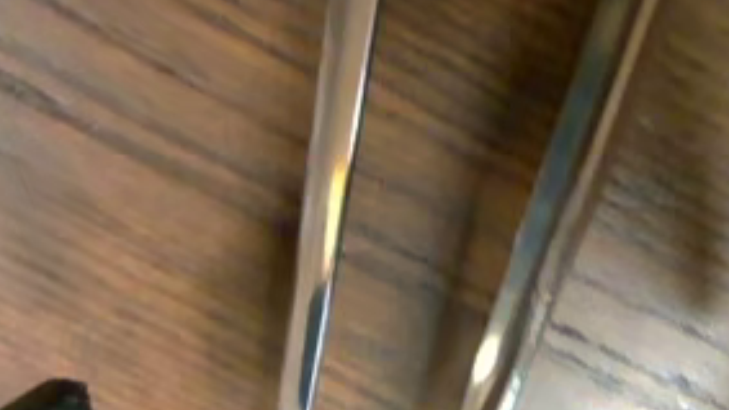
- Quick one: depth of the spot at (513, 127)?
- approximately 95 mm
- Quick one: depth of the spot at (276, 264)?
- approximately 106 mm
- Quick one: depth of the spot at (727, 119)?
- approximately 93 mm
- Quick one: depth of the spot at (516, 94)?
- approximately 94 mm
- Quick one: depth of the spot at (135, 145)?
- approximately 101 mm
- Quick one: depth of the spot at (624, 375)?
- approximately 108 mm
